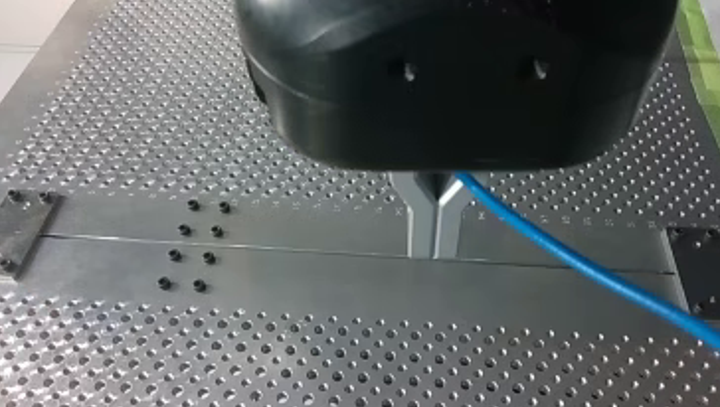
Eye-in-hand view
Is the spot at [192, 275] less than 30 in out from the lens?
Yes
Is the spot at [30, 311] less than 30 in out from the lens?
Yes
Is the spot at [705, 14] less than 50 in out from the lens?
Yes
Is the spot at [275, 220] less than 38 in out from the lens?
Yes
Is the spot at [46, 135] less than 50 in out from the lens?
Yes
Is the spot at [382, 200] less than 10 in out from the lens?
No
